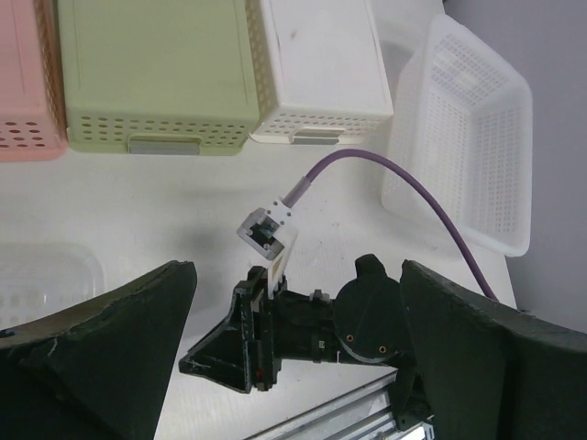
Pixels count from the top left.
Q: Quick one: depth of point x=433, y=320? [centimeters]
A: 11.1 centimeters
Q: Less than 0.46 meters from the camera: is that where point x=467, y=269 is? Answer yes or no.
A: no
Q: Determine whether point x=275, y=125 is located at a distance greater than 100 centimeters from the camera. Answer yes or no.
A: no
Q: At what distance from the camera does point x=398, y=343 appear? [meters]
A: 0.269 meters
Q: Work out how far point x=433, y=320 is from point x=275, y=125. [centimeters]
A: 40.1 centimeters
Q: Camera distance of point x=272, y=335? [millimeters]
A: 316 millimeters
